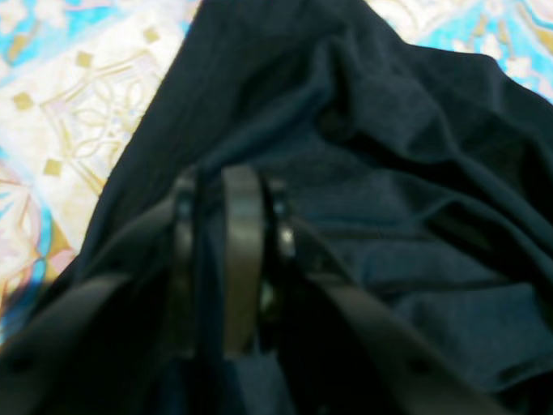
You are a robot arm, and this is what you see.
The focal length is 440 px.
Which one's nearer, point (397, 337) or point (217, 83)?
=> Point (397, 337)
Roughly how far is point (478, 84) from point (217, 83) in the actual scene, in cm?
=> 12.9 cm
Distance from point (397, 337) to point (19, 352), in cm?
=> 5.7 cm
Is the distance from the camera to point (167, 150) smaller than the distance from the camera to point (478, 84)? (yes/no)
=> Yes
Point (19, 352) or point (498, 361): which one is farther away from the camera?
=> Point (498, 361)
